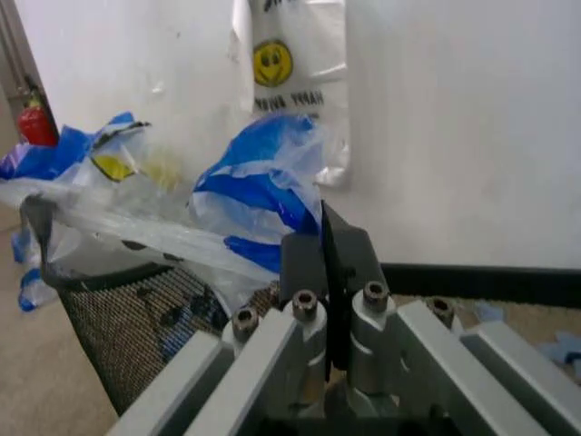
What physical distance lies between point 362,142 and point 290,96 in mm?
143

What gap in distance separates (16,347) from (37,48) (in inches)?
24.02

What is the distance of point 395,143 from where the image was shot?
1.593 ft

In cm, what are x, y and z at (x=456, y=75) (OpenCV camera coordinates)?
(24.8, -15.8, 42.7)

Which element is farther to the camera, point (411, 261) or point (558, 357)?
point (411, 261)

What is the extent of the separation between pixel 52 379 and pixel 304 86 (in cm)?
66.8

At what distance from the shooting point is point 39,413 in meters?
0.530

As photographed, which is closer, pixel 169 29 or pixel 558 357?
pixel 558 357

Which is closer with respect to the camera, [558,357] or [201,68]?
[558,357]

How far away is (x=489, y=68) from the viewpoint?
0.408 metres

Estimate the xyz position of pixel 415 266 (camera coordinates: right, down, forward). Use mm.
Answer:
(228, 62, 520)

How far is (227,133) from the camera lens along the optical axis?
62.0 centimetres

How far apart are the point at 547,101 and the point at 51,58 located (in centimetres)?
111.7

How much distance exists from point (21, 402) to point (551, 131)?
3.155 feet

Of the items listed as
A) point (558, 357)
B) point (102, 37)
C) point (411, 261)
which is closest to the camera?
point (558, 357)

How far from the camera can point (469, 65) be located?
41.7 centimetres

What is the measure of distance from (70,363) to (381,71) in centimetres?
75.6

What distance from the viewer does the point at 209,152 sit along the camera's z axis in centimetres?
65.2

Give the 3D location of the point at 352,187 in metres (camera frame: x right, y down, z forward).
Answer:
(0.119, -0.044, 0.535)

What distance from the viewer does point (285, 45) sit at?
1.627 ft

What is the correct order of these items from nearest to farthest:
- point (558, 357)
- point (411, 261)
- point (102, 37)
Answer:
point (558, 357) → point (411, 261) → point (102, 37)

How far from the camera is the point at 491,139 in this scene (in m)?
0.428

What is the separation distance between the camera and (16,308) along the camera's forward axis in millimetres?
896
